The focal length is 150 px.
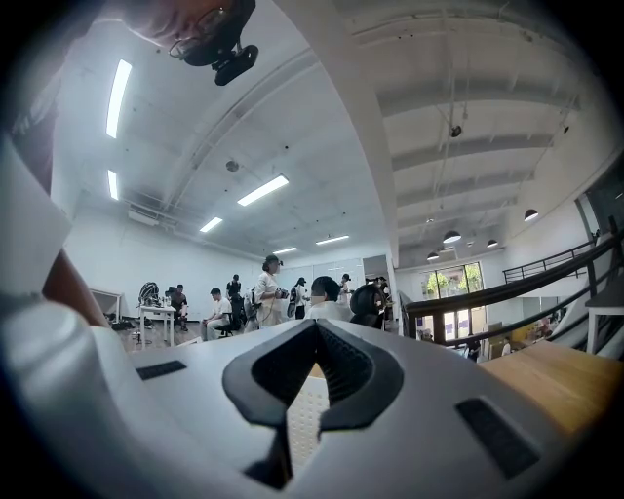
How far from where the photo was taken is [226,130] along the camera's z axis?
1.78m

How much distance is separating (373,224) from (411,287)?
359.0 cm

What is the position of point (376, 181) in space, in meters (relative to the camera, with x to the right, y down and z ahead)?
(0.619, -0.661, 1.380)

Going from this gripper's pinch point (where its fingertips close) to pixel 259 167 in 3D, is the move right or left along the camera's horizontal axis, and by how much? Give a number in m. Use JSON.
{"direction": "left", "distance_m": 1.201}

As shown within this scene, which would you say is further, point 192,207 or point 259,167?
point 192,207

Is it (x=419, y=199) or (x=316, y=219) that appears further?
(x=316, y=219)

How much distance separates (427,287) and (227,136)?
27.904 feet

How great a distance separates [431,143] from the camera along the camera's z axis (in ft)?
7.24

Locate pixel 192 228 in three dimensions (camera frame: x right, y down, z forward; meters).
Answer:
(-4.162, -0.589, 4.075)

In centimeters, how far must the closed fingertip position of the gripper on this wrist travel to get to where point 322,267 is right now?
588.6

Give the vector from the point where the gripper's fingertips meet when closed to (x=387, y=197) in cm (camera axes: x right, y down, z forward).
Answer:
(86.6, -64.3, 152.8)

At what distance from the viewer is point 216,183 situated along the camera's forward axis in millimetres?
3062

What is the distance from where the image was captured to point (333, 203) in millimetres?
4243

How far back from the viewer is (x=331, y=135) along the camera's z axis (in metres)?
2.25

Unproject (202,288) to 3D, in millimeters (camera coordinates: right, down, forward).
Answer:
(-3879, 1461, 4168)

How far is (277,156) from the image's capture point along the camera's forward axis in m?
2.61

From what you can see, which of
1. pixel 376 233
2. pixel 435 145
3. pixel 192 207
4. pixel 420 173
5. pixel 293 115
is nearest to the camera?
pixel 293 115

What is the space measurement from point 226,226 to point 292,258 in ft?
10.10

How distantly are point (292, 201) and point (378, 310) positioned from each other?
12.572ft

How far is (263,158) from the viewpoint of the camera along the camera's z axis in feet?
8.59

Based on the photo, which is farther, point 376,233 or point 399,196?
point 376,233

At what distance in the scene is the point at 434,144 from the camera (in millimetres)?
2211

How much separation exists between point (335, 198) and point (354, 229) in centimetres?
221.7

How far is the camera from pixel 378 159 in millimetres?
1108

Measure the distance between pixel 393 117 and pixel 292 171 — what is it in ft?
7.38

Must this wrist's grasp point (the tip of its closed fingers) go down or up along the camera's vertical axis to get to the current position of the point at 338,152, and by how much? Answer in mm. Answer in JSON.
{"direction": "up", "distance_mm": 1903}

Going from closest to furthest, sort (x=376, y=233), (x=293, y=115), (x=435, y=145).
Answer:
(x=293, y=115) < (x=435, y=145) < (x=376, y=233)
